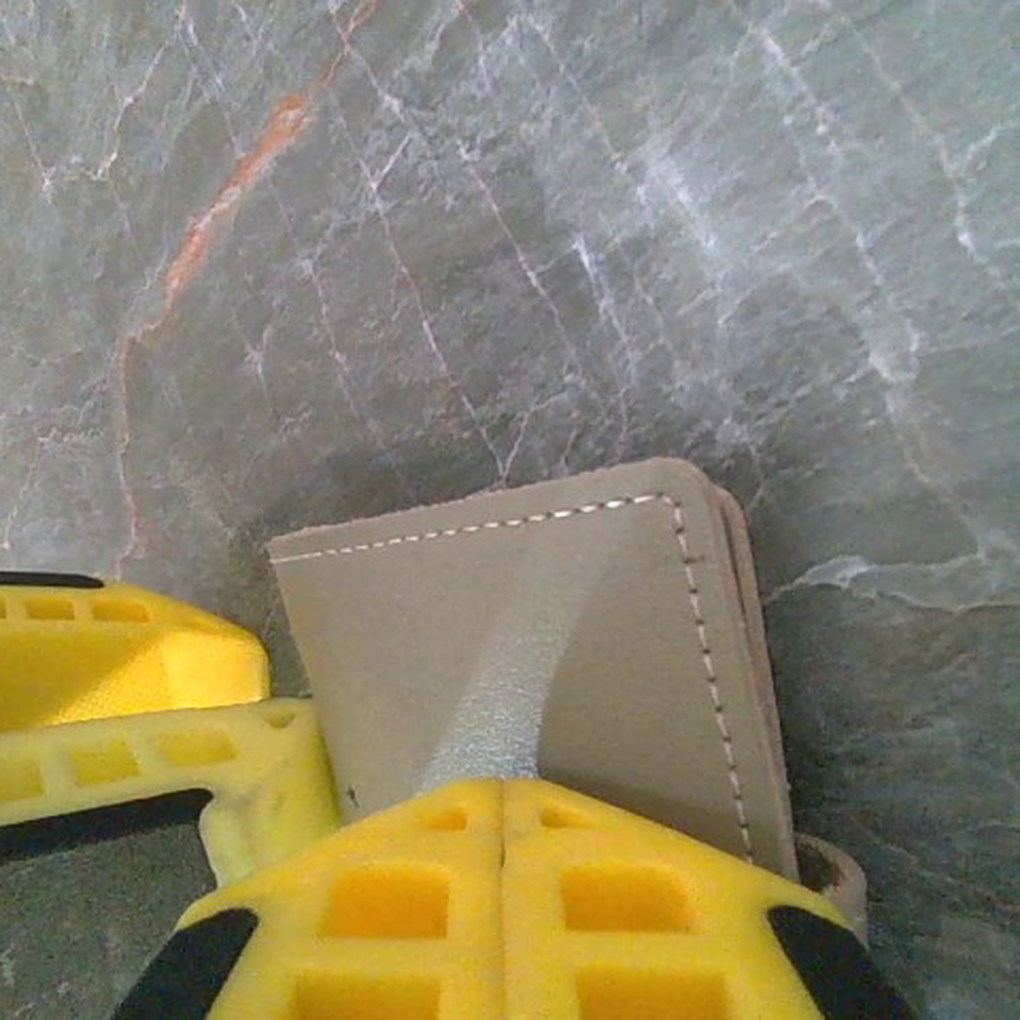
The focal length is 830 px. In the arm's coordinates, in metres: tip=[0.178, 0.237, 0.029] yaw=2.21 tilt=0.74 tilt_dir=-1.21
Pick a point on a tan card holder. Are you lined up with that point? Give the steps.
Tan card holder: pixel (564, 627)
Where the gripper would land if lowered vertically: (611, 743)
Offset right in the image ≈ 0.004 m
Offset up in the image ≈ 0.023 m
Image right, in the arm's axes = (cos(yaw), sin(yaw)) = (cos(2.21), sin(2.21)) = (-0.597, 0.803)
Image up, in the arm's axes = (-sin(yaw), cos(yaw)) = (-0.803, -0.597)
Move = offset right · image right + offset up · image up = 0.004 · (-0.597, 0.803) + 0.023 · (-0.803, -0.597) = (-0.021, -0.011) m
Goal = tip + move = (0.178, 0.237) + (-0.021, -0.011) = (0.157, 0.226) m
Distance to move = √((-0.021)² + (-0.011)²) = 0.024 m
Lined up (within 0.02 m)? 0.024 ≥ 0.02, so no
